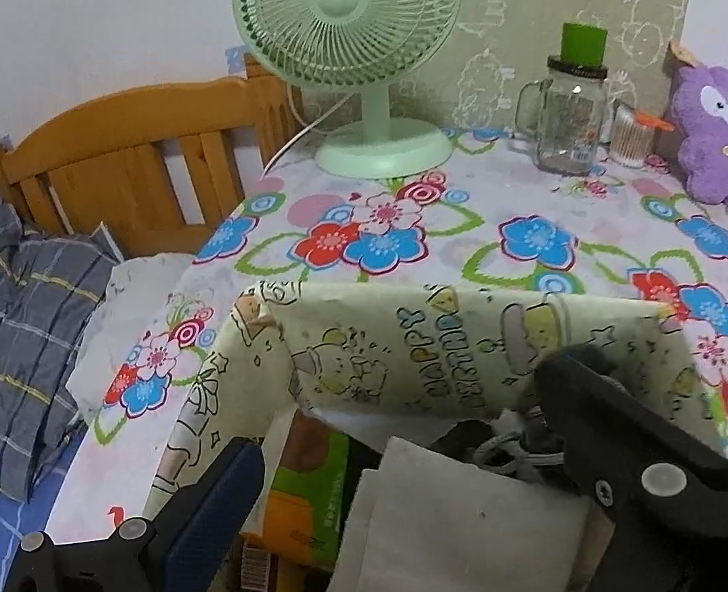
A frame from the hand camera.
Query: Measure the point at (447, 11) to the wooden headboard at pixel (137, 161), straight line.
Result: It's about 25.0 in.
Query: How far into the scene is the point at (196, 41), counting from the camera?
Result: It's about 21.5 in away.
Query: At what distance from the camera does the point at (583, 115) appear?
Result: 15.5 in.
